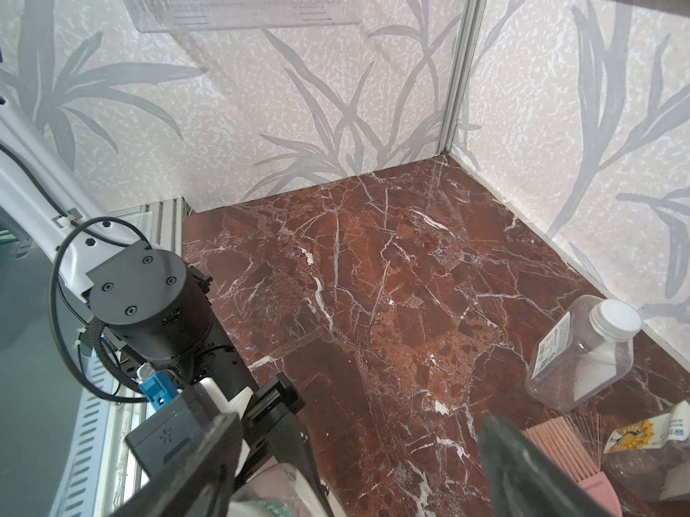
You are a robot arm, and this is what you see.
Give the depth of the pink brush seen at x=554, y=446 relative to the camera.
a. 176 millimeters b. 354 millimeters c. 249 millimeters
b. 354 millimeters

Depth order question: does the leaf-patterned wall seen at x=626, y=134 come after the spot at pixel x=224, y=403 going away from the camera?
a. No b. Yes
b. Yes

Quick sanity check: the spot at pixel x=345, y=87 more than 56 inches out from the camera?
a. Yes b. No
b. No

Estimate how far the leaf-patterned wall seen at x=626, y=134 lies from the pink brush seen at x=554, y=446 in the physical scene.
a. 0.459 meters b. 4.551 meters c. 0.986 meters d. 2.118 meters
a. 0.459 meters

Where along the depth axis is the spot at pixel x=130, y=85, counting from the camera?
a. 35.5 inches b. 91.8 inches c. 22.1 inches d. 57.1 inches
c. 22.1 inches

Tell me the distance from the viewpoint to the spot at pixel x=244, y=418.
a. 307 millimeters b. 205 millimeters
b. 205 millimeters

